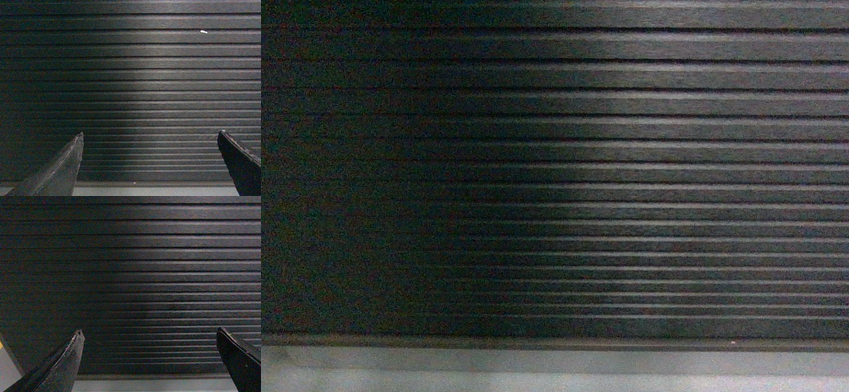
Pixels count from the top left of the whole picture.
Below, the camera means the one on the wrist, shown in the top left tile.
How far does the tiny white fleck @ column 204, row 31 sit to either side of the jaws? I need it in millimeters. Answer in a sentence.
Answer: The side offset from the fingertips to the tiny white fleck @ column 204, row 31 works out to 102 millimetres to the right.
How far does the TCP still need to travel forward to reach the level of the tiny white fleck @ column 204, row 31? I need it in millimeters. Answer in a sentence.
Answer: For the fingertips to be even with the tiny white fleck @ column 204, row 31, the arm must advance 214 millimetres.
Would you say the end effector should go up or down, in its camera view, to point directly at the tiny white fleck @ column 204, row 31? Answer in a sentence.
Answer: In the wrist camera image, pointing straight at the tiny white fleck @ column 204, row 31 requires the gripper to move up.
